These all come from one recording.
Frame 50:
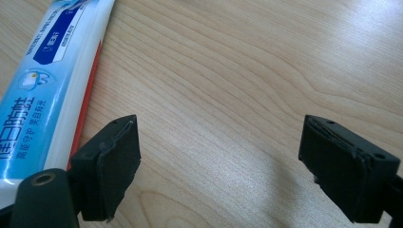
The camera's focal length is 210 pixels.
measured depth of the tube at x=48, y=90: 11 cm
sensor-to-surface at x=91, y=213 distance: 6 cm
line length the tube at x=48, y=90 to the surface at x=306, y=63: 17 cm
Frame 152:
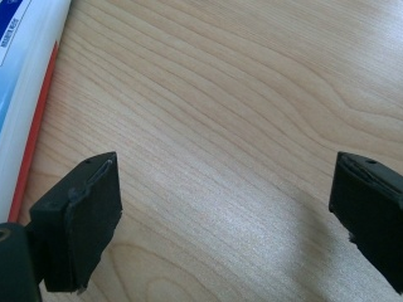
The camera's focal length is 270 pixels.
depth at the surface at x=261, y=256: 10 cm
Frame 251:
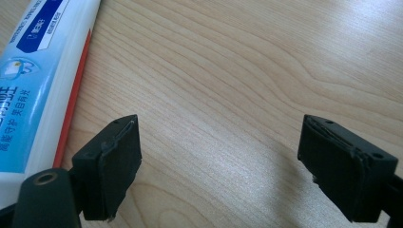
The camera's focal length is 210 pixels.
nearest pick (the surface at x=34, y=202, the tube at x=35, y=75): The surface at x=34, y=202
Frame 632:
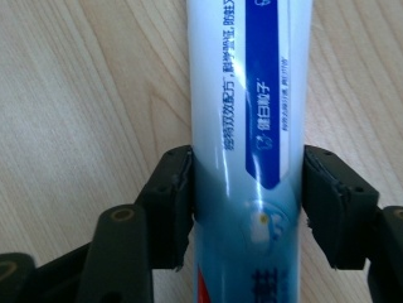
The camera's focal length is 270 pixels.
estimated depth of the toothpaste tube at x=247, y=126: 8 cm
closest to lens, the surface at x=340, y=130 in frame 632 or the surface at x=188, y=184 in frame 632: The surface at x=188, y=184 in frame 632
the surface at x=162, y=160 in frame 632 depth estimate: 8 cm
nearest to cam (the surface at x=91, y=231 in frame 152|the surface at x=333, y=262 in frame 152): The surface at x=91, y=231 in frame 152
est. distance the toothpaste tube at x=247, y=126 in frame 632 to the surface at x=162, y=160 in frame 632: 3 cm
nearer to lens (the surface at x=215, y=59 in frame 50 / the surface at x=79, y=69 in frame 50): The surface at x=79, y=69 in frame 50
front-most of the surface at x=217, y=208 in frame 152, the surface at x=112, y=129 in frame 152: The surface at x=217, y=208 in frame 152
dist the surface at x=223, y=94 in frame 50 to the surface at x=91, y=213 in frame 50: 10 cm
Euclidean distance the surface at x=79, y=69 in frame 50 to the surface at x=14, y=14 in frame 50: 14 cm
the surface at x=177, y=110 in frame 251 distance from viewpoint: 13 cm
